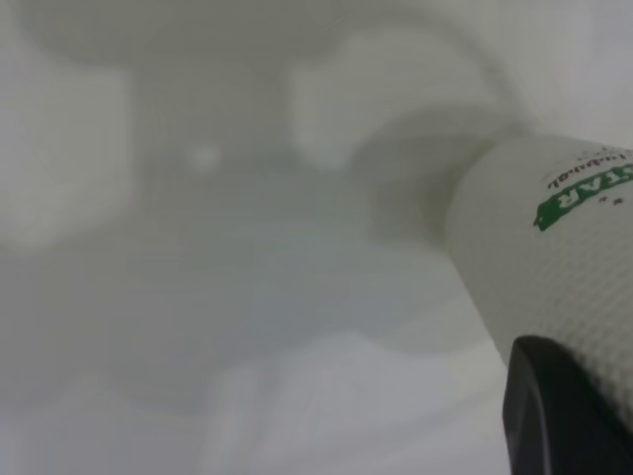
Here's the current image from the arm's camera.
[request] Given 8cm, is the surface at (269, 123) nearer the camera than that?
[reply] No.
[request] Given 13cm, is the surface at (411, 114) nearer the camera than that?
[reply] No.
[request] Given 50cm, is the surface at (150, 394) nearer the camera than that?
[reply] Yes.
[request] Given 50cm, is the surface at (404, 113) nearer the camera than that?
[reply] Yes.
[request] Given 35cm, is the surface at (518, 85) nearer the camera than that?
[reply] Yes.
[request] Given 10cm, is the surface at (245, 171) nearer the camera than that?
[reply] No.
